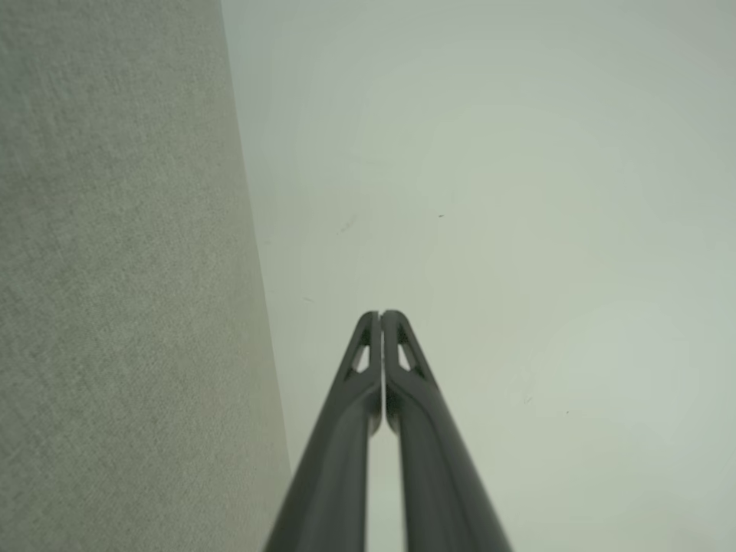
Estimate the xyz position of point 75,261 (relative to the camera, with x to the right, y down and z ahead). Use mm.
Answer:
(-114, -6, 147)

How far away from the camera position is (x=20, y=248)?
4.86 inches

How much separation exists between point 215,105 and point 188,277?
129 mm

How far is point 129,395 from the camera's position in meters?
0.184

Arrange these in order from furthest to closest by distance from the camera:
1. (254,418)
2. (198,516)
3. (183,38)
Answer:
(254,418) → (198,516) → (183,38)

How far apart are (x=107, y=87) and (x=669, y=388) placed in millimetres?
788

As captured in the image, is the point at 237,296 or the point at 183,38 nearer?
the point at 183,38

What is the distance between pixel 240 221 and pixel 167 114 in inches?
5.39

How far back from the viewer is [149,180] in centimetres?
19.1

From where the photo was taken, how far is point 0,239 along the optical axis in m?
0.116

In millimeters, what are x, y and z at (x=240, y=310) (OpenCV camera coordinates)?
(-113, 31, 340)

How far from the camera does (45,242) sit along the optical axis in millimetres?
133

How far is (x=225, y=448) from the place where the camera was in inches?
12.40

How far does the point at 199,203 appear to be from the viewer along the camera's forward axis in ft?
0.821

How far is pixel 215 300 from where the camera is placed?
28.1 centimetres

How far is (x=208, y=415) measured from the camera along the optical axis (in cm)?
27.8

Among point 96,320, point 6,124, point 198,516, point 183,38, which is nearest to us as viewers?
point 6,124

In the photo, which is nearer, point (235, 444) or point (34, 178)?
point (34, 178)

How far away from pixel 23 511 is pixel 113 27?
0.636ft

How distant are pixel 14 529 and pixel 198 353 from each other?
134 mm

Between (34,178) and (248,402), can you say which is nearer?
(34,178)

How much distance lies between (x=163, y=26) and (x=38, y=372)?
0.180 m

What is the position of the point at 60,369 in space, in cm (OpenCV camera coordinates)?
(-11.6, 3.5, 14.2)
